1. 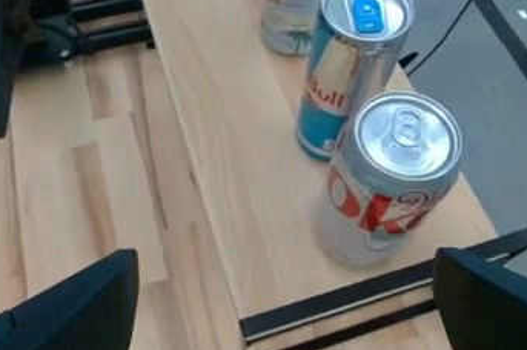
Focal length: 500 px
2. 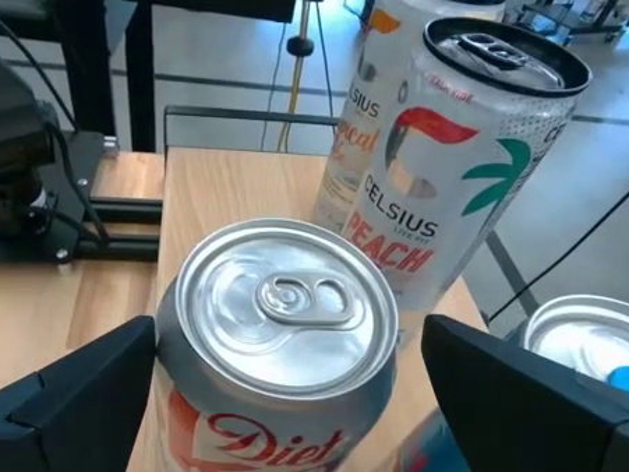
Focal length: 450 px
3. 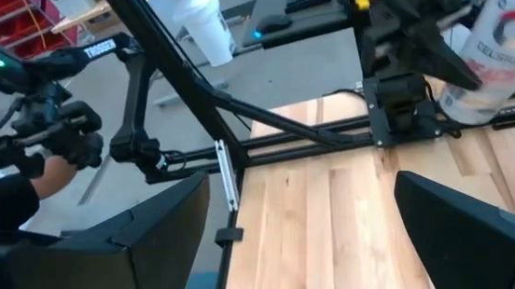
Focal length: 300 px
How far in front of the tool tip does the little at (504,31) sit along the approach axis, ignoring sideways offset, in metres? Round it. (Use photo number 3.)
0.13 m.

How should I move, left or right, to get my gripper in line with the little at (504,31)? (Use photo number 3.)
Right.

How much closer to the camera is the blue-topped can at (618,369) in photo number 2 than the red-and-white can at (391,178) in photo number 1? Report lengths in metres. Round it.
0.15 m.

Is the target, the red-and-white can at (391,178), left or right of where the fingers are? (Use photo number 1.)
Right.

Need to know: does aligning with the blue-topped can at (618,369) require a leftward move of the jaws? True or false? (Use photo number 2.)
False.

